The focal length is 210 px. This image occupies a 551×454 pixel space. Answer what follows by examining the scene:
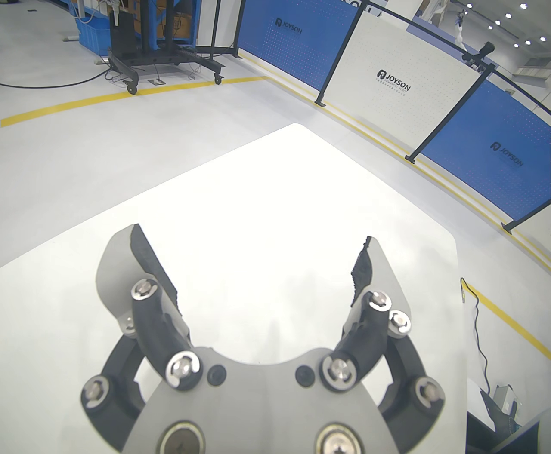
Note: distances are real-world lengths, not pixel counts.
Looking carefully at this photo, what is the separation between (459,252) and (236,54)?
3.929m

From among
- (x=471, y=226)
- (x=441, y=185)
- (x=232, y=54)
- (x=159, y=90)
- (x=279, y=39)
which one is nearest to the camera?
(x=159, y=90)

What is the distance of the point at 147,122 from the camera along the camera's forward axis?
1460 mm

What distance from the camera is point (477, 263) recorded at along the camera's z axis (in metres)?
1.651

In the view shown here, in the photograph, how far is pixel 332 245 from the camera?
0.383 meters

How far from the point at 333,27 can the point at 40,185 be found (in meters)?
3.198

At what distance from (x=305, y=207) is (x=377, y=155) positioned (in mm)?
2460

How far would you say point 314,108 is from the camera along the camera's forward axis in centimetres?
269.7

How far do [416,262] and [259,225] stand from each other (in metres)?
0.368

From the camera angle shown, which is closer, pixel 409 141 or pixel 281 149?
pixel 281 149

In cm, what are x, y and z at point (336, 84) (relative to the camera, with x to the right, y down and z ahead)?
(94.8, -188.9, 258.8)

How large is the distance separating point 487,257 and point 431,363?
2303 mm

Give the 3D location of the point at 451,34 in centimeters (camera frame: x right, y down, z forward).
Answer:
(235.5, -246.2, 224.3)

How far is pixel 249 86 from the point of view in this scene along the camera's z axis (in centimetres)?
248.1

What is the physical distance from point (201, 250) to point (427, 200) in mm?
2524

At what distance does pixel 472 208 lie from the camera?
227.1 centimetres

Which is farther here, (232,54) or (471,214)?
(232,54)

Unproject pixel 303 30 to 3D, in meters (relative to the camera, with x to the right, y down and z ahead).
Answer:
(0.506, -2.550, 2.479)

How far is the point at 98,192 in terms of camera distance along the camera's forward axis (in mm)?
1015

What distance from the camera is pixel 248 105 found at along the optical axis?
83.85 inches

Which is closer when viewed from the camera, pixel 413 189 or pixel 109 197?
pixel 109 197

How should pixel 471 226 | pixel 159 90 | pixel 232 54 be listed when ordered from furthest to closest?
pixel 232 54 > pixel 471 226 > pixel 159 90

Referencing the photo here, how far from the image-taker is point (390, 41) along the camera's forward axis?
2.049m
